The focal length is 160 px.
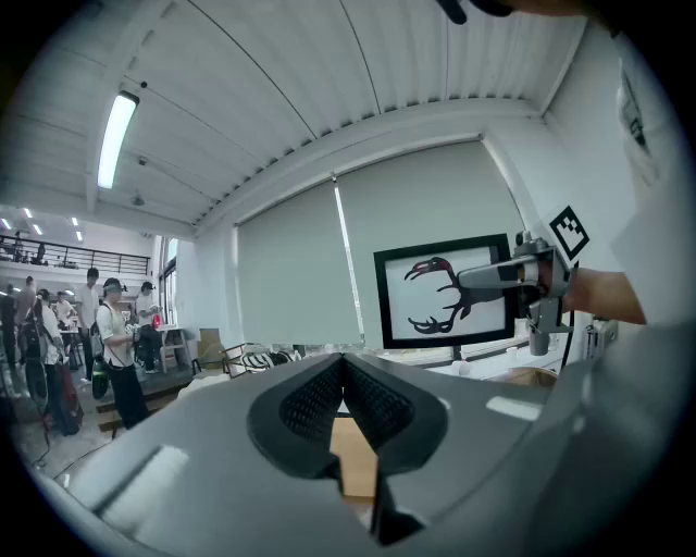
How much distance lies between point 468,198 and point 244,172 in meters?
2.641

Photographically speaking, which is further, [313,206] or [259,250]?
[259,250]

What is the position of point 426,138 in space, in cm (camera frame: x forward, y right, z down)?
(131.1, 84.9, -143.6)

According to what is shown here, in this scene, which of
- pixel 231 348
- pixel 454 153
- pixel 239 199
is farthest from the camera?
pixel 239 199

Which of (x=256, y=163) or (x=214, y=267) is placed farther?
(x=214, y=267)

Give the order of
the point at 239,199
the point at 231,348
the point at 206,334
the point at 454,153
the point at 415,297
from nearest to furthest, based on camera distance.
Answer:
the point at 415,297 < the point at 454,153 < the point at 231,348 < the point at 239,199 < the point at 206,334

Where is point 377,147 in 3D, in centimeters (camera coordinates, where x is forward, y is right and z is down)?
(146.6, 34.5, -136.9)

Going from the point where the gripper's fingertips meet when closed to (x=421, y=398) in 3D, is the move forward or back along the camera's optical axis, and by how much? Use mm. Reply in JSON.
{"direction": "back", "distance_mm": 56}

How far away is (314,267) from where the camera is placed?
1776 millimetres

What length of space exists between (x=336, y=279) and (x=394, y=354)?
99.6 centimetres

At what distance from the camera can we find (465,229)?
1.293 m

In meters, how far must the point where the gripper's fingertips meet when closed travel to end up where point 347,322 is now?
1.549

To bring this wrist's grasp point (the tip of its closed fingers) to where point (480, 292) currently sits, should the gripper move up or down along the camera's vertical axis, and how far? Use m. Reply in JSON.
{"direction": "up", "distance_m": 0.031}

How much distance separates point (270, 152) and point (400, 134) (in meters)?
1.494

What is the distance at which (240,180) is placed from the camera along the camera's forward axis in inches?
73.27

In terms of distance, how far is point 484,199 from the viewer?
4.053ft

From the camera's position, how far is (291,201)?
1971 mm

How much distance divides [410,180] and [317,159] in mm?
1073

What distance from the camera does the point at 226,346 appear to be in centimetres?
200.1

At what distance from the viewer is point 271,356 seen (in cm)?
145.3

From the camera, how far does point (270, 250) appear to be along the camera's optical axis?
80.05 inches

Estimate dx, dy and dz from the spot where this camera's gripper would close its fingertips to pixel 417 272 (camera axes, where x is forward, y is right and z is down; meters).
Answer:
(0.116, 0.095, -0.059)

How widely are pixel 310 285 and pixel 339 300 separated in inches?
15.00

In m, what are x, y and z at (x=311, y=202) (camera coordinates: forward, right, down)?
(1.860, -0.407, -0.883)

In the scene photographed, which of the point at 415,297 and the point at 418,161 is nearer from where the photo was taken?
the point at 415,297

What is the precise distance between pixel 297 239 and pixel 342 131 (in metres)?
1.354

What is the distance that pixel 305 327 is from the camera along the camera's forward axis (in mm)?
1767
